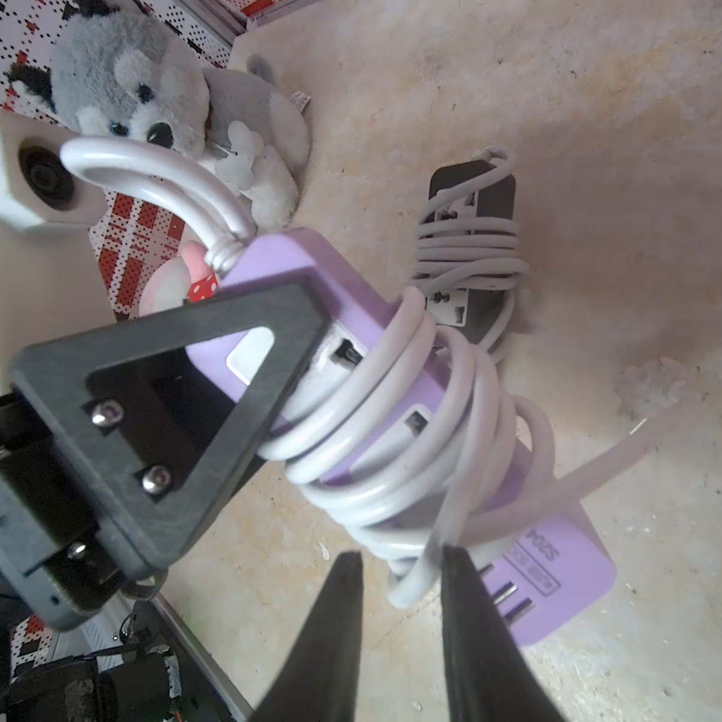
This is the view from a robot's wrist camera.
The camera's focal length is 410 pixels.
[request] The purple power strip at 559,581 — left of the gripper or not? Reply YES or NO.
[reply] NO.
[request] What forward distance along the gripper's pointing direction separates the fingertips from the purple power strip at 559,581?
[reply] About 2.8 cm.
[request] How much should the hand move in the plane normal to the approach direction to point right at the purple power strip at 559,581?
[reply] Right 5.4 cm and down 3.7 cm.
